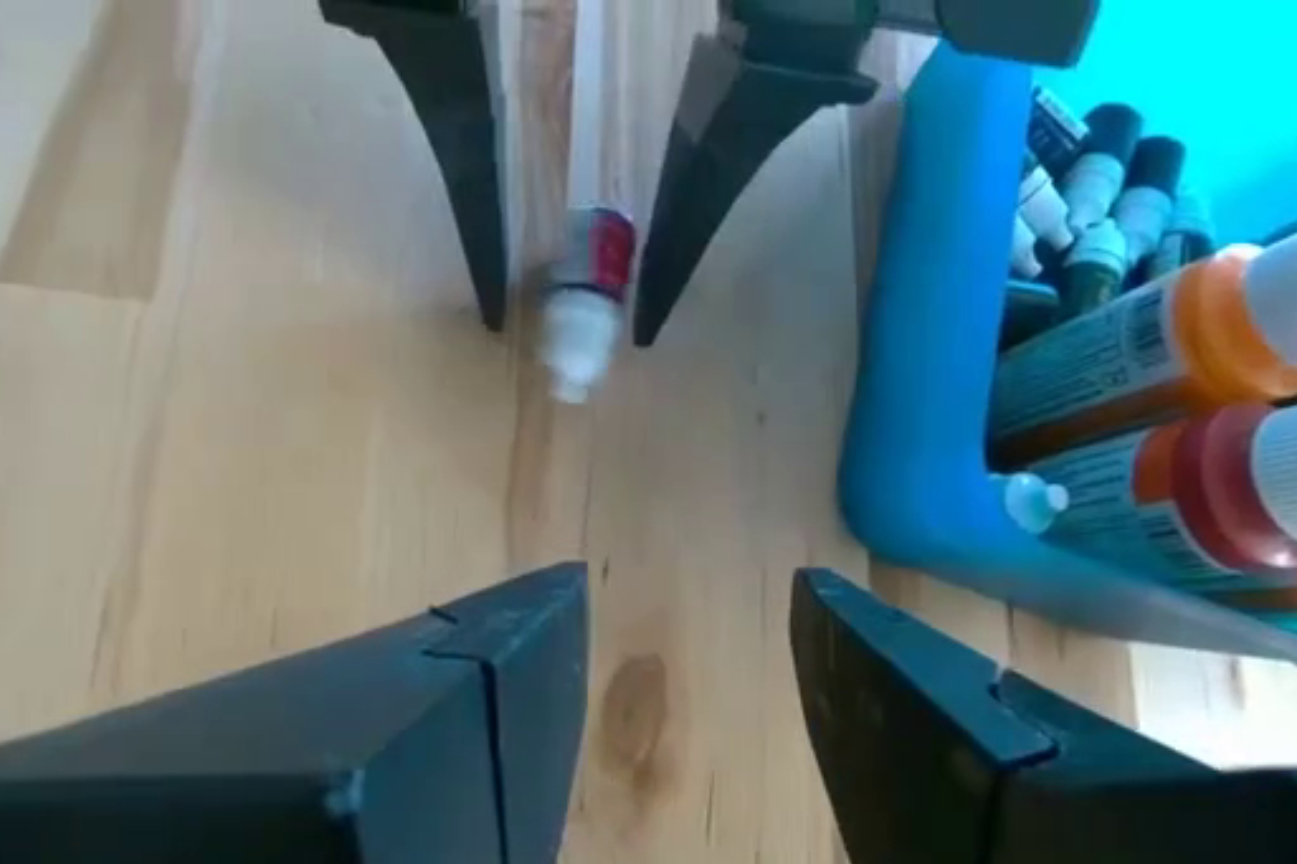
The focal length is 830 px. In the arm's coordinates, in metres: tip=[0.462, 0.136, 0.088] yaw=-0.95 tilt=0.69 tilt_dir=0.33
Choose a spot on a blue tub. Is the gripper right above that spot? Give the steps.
Blue tub: at (938, 305)
Going straight down, the gripper lands at: (578, 645)
Offset right in the image ≈ 0.077 m
Offset up in the image ≈ 0.077 m
Image right, in the arm's axes = (cos(yaw), sin(yaw)) = (cos(-0.95), sin(-0.95)) = (0.582, -0.813)
Image up, in the arm's axes = (-sin(yaw), cos(yaw)) = (0.813, 0.582)
Move = offset right × image right + offset up × image up = 0.077 × (0.582, -0.813) + 0.077 × (0.813, 0.582) = (0.107, -0.018) m
Target = tip + move = (0.462, 0.136) + (0.107, -0.018) = (0.569, 0.118) m
Length of the move = √(0.107² + (-0.018)²) = 0.109 m
Lined up (within 0.02 m)? 0.109 ≥ 0.02, so no
